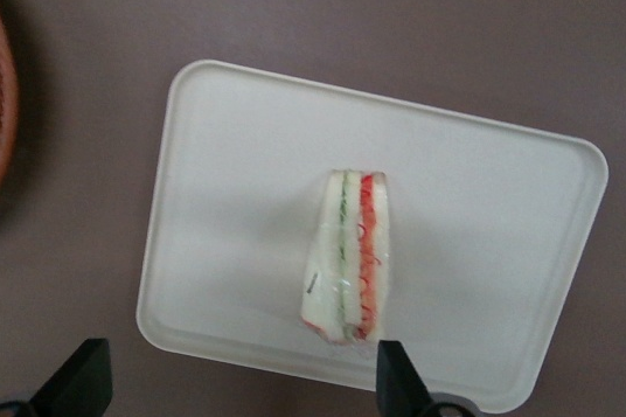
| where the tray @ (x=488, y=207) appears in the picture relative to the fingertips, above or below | above |
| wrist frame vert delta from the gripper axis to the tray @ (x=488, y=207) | up: 7 millimeters |
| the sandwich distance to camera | 363 millimeters |
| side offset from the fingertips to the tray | right: 195 millimeters |
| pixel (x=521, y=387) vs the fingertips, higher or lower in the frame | lower |
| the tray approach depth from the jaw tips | 235 millimeters |
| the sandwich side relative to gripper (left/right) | right |
